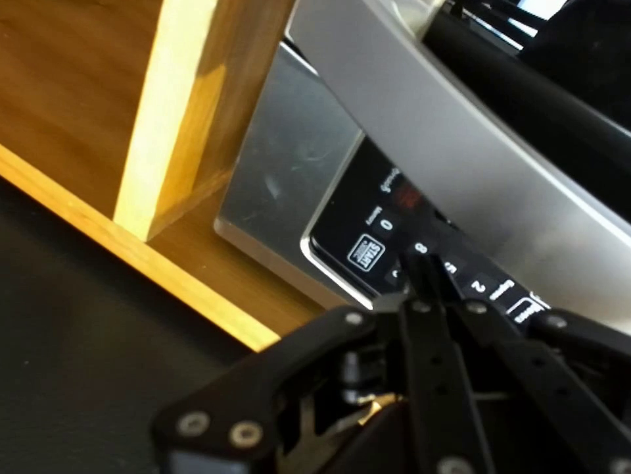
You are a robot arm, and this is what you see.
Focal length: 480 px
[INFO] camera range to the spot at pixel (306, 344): 109 mm
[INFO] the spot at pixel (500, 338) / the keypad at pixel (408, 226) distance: 88 mm
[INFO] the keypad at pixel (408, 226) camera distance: 193 mm
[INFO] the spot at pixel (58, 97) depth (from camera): 285 mm
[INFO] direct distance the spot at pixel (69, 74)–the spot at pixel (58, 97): 28 mm
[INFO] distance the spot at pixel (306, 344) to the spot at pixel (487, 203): 64 mm
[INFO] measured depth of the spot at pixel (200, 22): 172 mm
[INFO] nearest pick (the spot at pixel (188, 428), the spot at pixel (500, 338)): The spot at pixel (188, 428)
